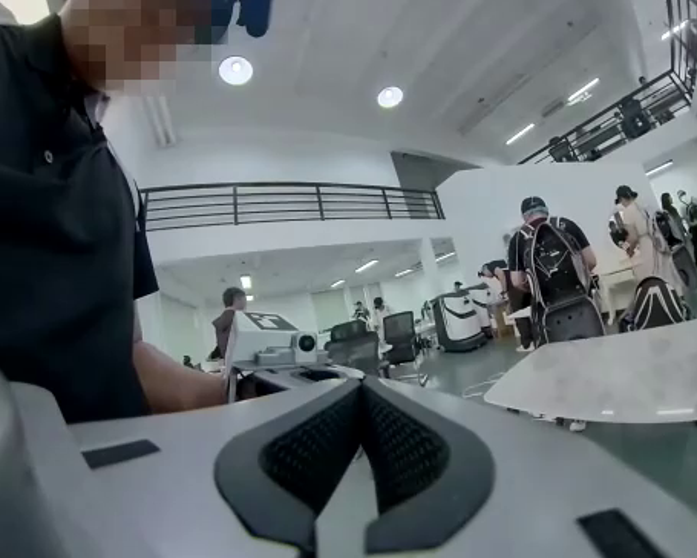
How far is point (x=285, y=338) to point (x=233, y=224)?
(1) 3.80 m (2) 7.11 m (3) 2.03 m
1

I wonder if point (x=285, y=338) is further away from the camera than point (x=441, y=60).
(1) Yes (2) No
2

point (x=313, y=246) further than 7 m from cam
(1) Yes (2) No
2

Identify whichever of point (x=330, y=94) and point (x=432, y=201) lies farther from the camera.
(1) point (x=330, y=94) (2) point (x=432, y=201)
2

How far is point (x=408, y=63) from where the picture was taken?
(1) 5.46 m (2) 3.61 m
2

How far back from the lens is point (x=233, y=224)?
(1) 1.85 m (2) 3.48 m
2

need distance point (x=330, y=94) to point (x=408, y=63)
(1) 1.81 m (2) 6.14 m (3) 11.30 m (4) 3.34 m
1

